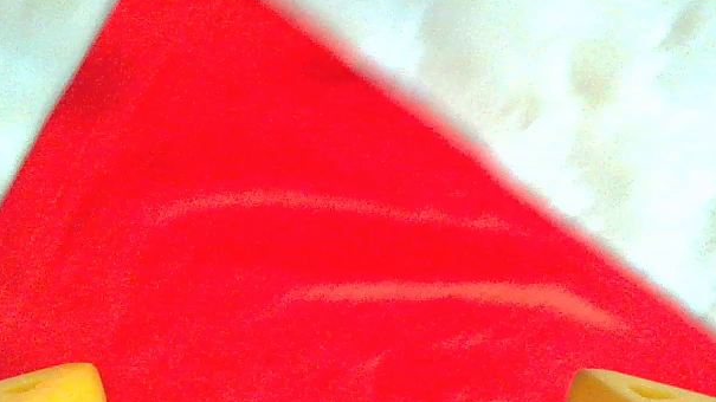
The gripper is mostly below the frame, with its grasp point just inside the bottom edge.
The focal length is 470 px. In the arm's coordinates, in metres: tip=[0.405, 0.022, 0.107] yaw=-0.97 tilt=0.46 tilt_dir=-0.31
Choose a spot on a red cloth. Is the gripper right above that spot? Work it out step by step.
Red cloth: pixel (318, 306)
Spot straight below the gripper: (247, 271)
Error right in the image ≈ 0.028 m
Error up in the image ≈ -0.017 m
Image right, in the arm's axes = (cos(yaw), sin(yaw)) = (cos(-0.97), sin(-0.97)) = (0.565, -0.825)
Image up, in the arm's axes = (-sin(yaw), cos(yaw)) = (0.825, 0.565)
Move = error right · image right + error up · image up = 0.028 · (0.565, -0.825) + (-0.017) · (0.825, 0.565) = (0.002, -0.033) m
Goal = tip + move = (0.405, 0.022) + (0.002, -0.033) = (0.407, -0.011) m
Length of the move = √(0.002² + (-0.033)²) = 0.033 m
Lined up (within 0.02 m)? 0.033 ≥ 0.02, so no
